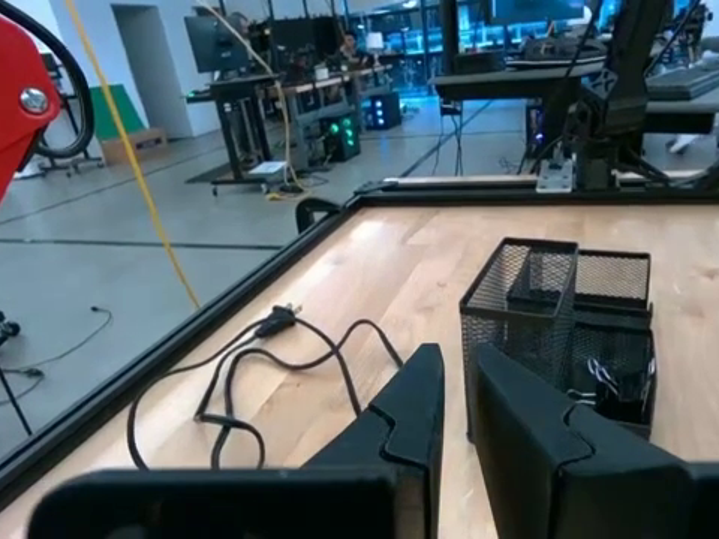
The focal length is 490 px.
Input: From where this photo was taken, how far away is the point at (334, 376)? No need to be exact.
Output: 39 centimeters
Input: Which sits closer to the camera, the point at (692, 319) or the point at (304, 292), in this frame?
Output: the point at (692, 319)
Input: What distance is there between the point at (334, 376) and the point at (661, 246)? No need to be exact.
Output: 39 centimeters
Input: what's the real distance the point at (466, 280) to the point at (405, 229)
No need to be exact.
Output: 18 centimeters
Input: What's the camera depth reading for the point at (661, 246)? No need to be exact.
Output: 51 centimeters
